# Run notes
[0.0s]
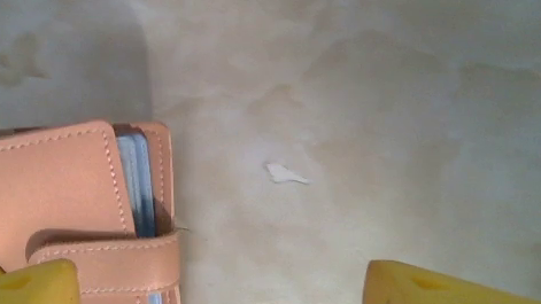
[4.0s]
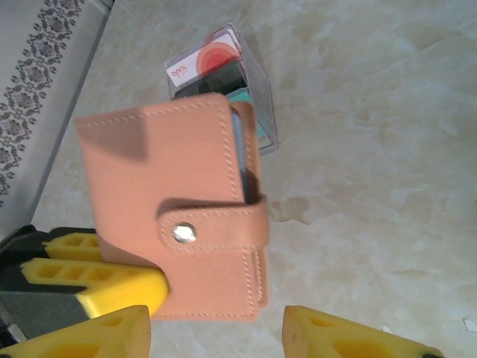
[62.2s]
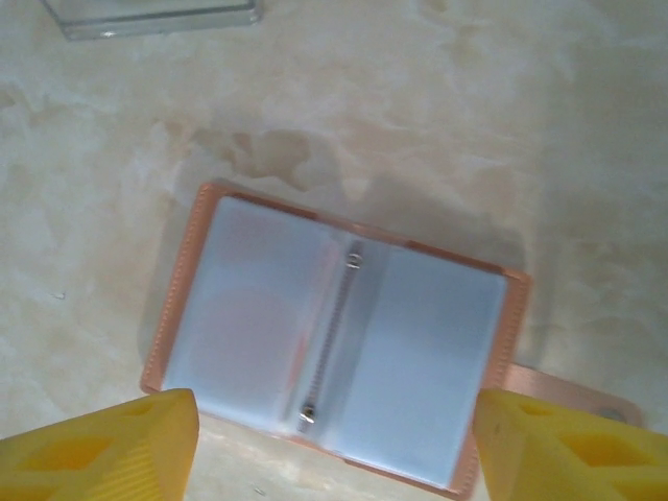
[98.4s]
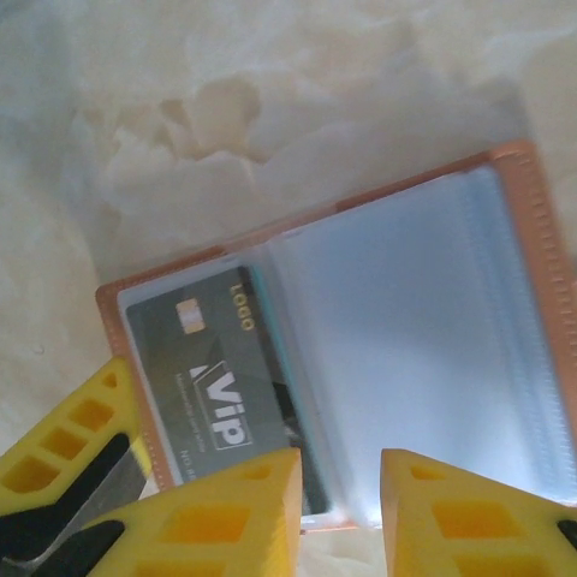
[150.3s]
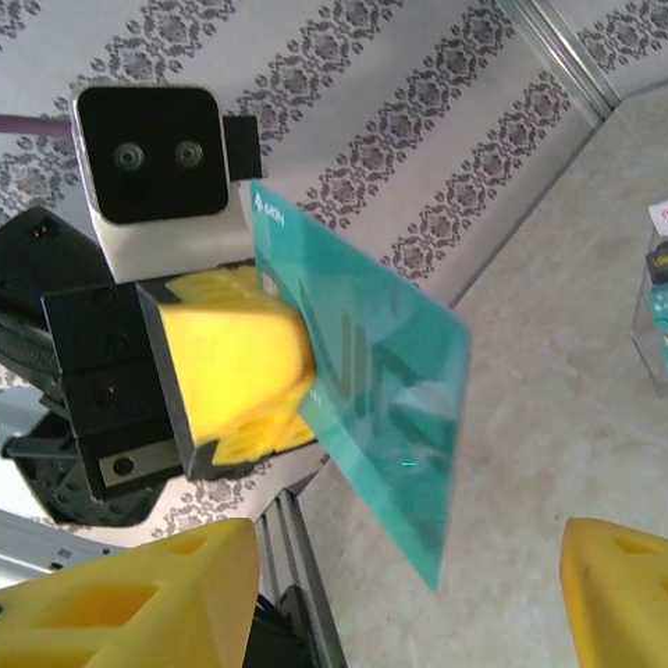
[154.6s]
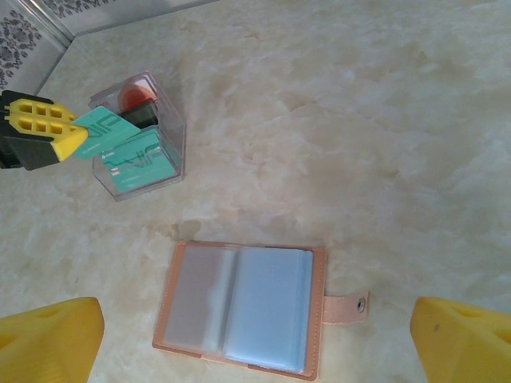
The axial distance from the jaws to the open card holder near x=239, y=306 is fourteen centimetres.
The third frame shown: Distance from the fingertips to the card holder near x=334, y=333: nine centimetres.
